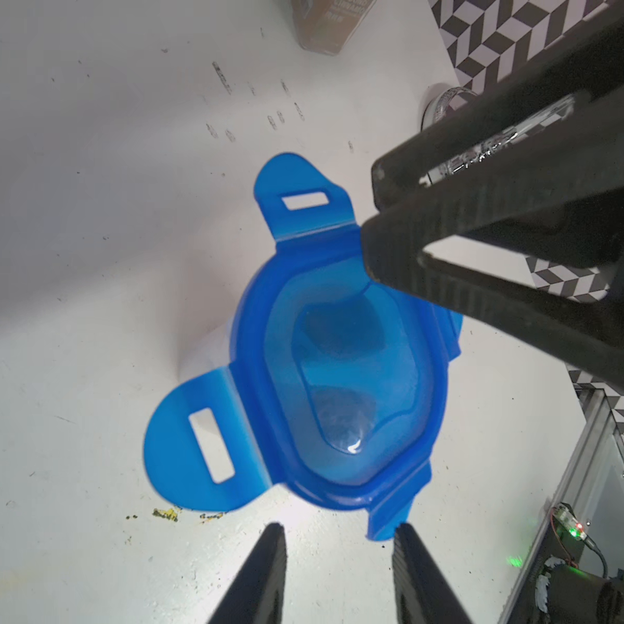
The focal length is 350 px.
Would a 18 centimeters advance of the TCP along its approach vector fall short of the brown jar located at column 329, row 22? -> Yes.
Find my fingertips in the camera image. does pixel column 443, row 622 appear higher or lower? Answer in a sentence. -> In the camera image, pixel column 443, row 622 appears lower than the fingertips.
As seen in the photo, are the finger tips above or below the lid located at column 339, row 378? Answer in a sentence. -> In the photo, the finger tips are below the lid located at column 339, row 378.
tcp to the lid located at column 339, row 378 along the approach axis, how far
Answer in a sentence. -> For the fingertips to be even with the lid located at column 339, row 378, the arm must advance 4 centimeters.
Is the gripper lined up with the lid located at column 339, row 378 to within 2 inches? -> Yes.
